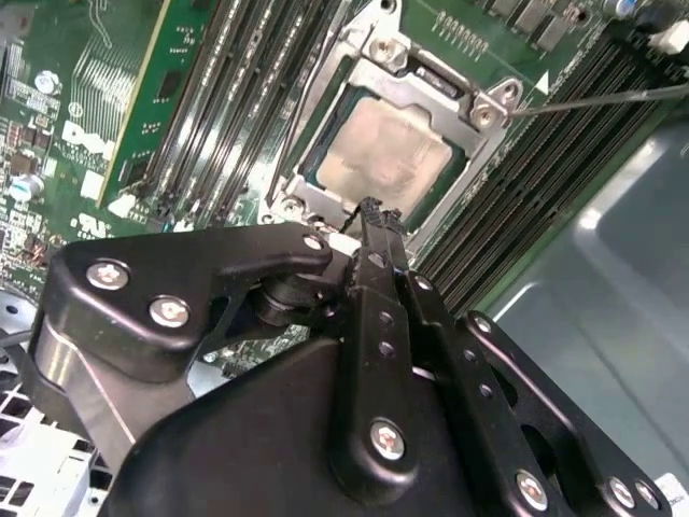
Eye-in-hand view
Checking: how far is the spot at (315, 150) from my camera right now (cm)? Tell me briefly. The depth is 16.5 centimeters.
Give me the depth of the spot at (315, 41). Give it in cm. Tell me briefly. I'd estimate 14.8 centimeters.
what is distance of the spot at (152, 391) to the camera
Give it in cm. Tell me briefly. Its depth is about 6.7 centimeters.
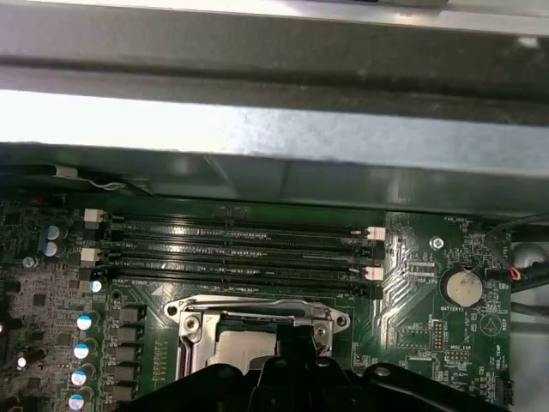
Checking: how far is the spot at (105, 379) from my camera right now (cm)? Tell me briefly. The depth is 18.4 centimeters.
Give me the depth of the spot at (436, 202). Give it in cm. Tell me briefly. I'd estimate 16.6 centimeters.
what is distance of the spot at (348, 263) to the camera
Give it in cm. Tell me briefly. Its depth is about 18.7 centimeters.
